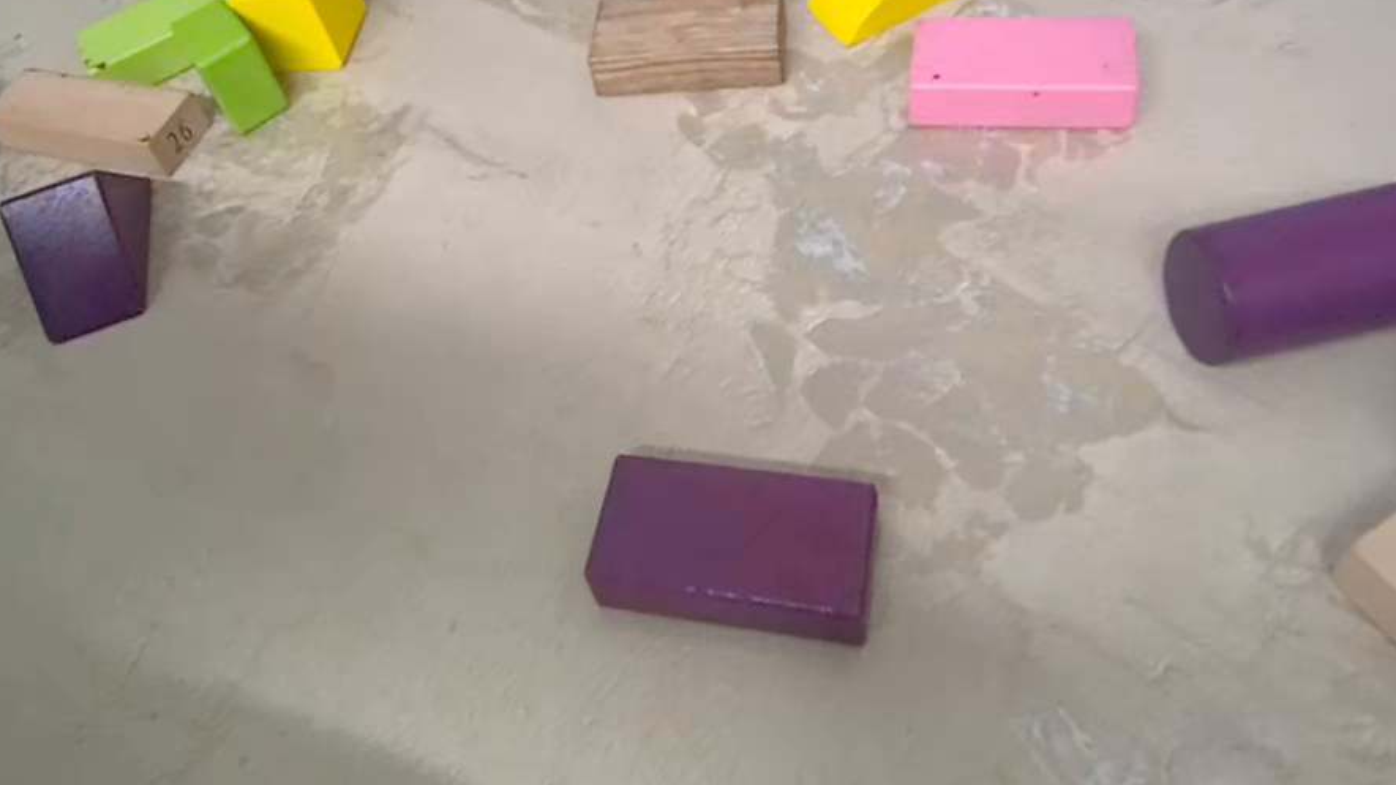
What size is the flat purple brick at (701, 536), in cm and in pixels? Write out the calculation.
True span ≈ 6.0 cm
Endpoints: (598, 520), (874, 564)
Span in the image = √((874 − 598)² + (564 − 520)²) = 279 px
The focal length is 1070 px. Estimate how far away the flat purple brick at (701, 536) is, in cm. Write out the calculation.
Distance = focal length × true span ÷ span in the image = 1070 × 6.0 ÷ 279 = 23.0 cm
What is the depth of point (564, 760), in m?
0.220
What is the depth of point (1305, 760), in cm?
19.8
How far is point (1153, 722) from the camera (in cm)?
20.6
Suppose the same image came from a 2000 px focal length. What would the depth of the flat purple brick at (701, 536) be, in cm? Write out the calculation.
Distance = focal length × true span ÷ span in the image = 2000 × 6.0 ÷ 279 = 43.0 cm
